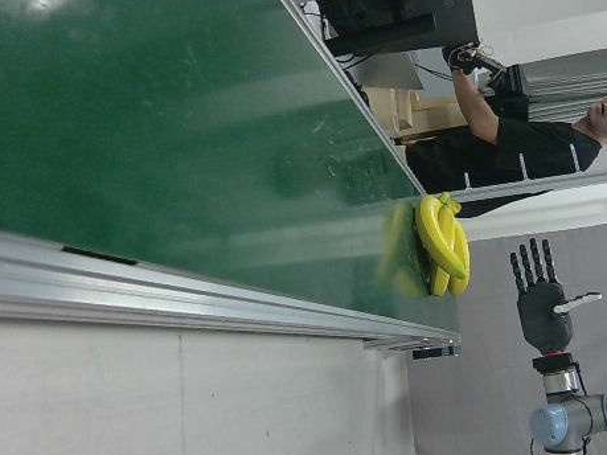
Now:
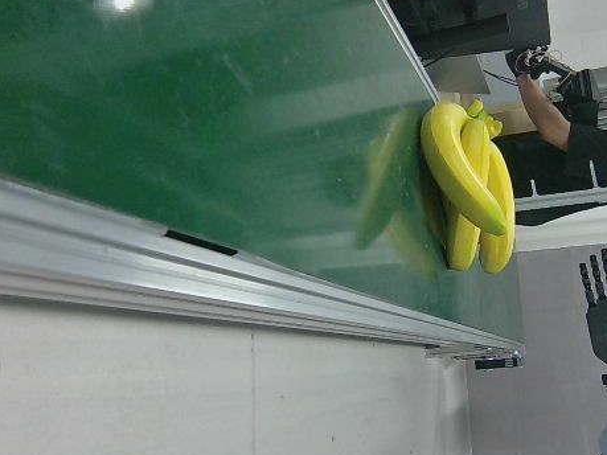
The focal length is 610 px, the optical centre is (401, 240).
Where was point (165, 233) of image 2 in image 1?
[62, 249]
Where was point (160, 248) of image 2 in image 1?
[58, 262]
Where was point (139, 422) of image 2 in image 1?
[63, 426]
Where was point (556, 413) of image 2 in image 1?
[492, 398]
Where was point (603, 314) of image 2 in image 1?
[533, 301]
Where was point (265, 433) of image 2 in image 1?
[196, 431]
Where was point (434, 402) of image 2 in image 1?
[373, 393]
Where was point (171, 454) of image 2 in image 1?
out of view
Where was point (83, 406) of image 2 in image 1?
[4, 413]
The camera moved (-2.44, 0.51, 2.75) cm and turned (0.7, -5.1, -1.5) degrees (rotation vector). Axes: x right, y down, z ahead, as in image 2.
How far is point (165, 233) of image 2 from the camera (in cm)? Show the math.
In image 1: (62, 249)
Lens distortion: small
With the camera's turn undone = (62, 249) rotated by (-0.7, 5.1, 1.5) degrees = (130, 248)
Parallax in x = 130 − 165 = -35 px
Pixels from centre = 130 − 401 = -271 px
Depth = (focal length × move right − pixels from centre × move ahead) / parallax = (610 × (-2.44) − (-271) × 2.75) / (-35) = (-1488.4 − (-745.25)) / (-35) = -743.15 / (-35) = 21.2 cm
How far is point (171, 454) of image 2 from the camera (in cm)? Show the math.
In image 1: out of view, so can't triangulate
Estimated depth ≈ 50.6 cm
